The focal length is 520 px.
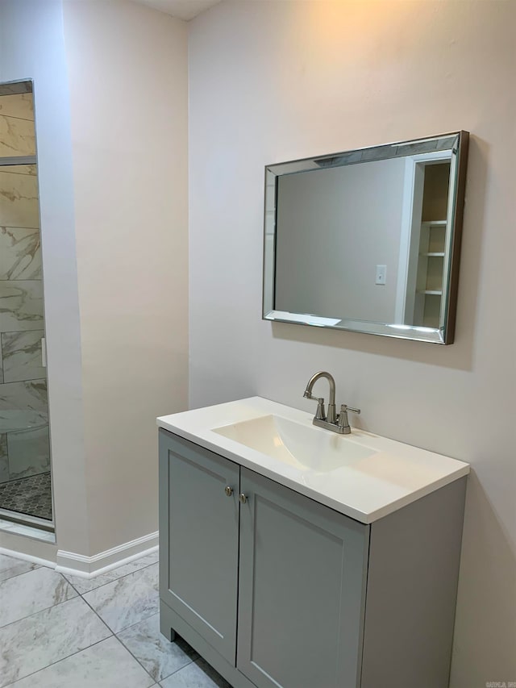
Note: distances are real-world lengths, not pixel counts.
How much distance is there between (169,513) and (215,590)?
334mm

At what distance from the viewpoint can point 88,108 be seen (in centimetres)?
219

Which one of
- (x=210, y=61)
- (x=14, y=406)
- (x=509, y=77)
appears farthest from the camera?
(x=14, y=406)

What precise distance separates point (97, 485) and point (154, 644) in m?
0.74

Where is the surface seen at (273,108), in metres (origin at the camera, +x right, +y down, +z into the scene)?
(0.06, -0.93, 2.08)

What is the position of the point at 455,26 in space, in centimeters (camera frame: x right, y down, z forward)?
(56, -90, 149)

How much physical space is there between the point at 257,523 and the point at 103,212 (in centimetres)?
148

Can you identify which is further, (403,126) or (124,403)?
(124,403)

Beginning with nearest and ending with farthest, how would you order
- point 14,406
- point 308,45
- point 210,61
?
1. point 308,45
2. point 210,61
3. point 14,406

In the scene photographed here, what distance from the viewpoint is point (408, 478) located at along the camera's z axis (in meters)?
1.46

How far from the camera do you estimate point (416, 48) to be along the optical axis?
62.4 inches

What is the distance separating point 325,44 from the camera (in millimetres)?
1854

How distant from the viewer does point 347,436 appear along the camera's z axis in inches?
71.0

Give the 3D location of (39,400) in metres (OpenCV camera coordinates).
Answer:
(-1.20, 0.31, 2.89)

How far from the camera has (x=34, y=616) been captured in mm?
2152

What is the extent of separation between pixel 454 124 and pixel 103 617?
2.23 meters

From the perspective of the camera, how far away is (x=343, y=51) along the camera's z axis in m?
1.80

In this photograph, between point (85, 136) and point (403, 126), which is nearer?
point (403, 126)

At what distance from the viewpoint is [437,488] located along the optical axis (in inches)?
57.7

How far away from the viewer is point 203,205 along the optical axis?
97.7 inches

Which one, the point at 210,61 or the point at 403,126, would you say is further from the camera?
the point at 210,61

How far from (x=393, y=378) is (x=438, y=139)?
2.47 ft

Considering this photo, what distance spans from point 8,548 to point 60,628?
72 centimetres
